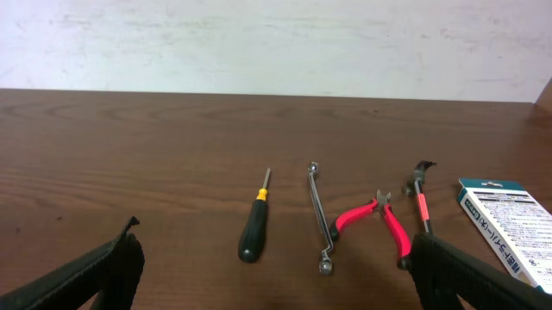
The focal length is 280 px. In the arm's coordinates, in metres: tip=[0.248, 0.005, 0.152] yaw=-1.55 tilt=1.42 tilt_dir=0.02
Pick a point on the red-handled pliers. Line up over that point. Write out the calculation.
Red-handled pliers: at (378, 205)
Spot straight below the gripper: below the image
Error right in the image ≈ 0.121 m
Error up in the image ≈ 0.183 m
Image right, in the arm's axes = (cos(yaw), sin(yaw)) = (cos(-1.55), sin(-1.55)) = (0.021, -1.000)
Image up, in the arm's axes = (-sin(yaw), cos(yaw)) = (1.000, 0.021)
Move = error right × image right + error up × image up = 0.121 × (0.021, -1.000) + 0.183 × (1.000, 0.021) = (0.186, -0.117) m
Target = tip + move = (0.248, 0.005) + (0.186, -0.117) = (0.434, -0.112) m
Distance to move = √(0.186² + (-0.117)²) = 0.220 m
Lined up already (within 0.02 m)? 0.220 ≥ 0.02, so no
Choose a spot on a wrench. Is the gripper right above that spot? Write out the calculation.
Wrench: at (324, 265)
Spot straight below the gripper: below the image
Error right in the image ≈ 0.046 m
Error up in the image ≈ 0.101 m
Image right, in the arm's axes = (cos(yaw), sin(yaw)) = (cos(-1.55), sin(-1.55)) = (0.021, -1.000)
Image up, in the arm's axes = (-sin(yaw), cos(yaw)) = (1.000, 0.021)
Move = error right × image right + error up × image up = 0.046 × (0.021, -1.000) + 0.101 × (1.000, 0.021) = (0.102, -0.044) m
Target = tip + move = (0.248, 0.005) + (0.102, -0.044) = (0.350, -0.039) m
Distance to move = √(0.102² + (-0.044)²) = 0.111 m
Lined up (within 0.02 m)? 0.111 ≥ 0.02, so no
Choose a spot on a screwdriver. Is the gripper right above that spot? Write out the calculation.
Screwdriver: at (252, 240)
Spot straight below the gripper: below the image
Error right in the image ≈ -0.022 m
Error up in the image ≈ 0.123 m
Image right, in the arm's axes = (cos(yaw), sin(yaw)) = (cos(-1.55), sin(-1.55)) = (0.021, -1.000)
Image up, in the arm's axes = (-sin(yaw), cos(yaw)) = (1.000, 0.021)
Move = error right × image right + error up × image up = -0.022 × (0.021, -1.000) + 0.123 × (1.000, 0.021) = (0.123, 0.025) m
Target = tip + move = (0.248, 0.005) + (0.123, 0.025) = (0.371, 0.030) m
Distance to move = √(0.123² + 0.025²) = 0.126 m
Lined up (within 0.02 m)? 0.126 ≥ 0.02, so no
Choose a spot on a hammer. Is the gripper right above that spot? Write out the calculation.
Hammer: at (417, 180)
Spot straight below the gripper: below the image
Error right in the image ≈ 0.168 m
Error up in the image ≈ 0.200 m
Image right, in the arm's axes = (cos(yaw), sin(yaw)) = (cos(-1.55), sin(-1.55)) = (0.021, -1.000)
Image up, in the arm's axes = (-sin(yaw), cos(yaw)) = (1.000, 0.021)
Move = error right × image right + error up × image up = 0.168 × (0.021, -1.000) + 0.200 × (1.000, 0.021) = (0.204, -0.164) m
Target = tip + move = (0.248, 0.005) + (0.204, -0.164) = (0.452, -0.159) m
Distance to move = √(0.204² + (-0.164)²) = 0.262 m
Lined up (within 0.02 m)? 0.262 ≥ 0.02, so no
